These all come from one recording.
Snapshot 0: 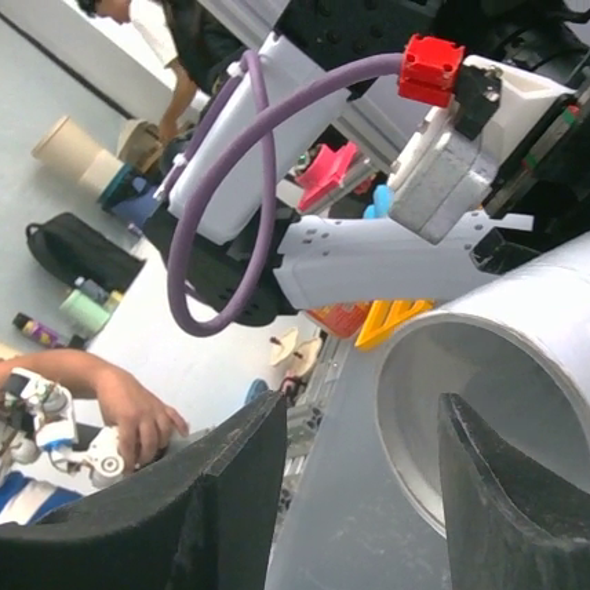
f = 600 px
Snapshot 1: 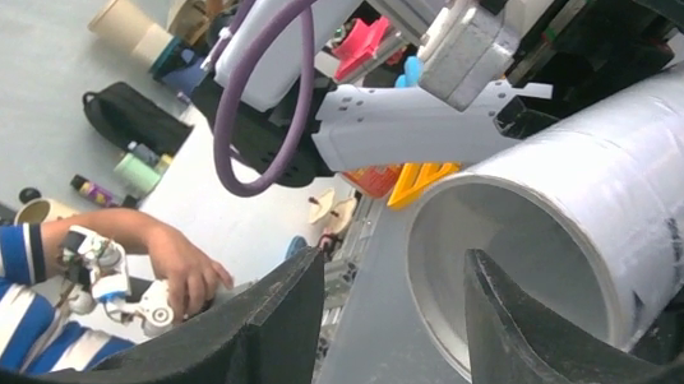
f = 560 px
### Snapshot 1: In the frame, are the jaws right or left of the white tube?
left

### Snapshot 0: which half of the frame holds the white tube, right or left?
right

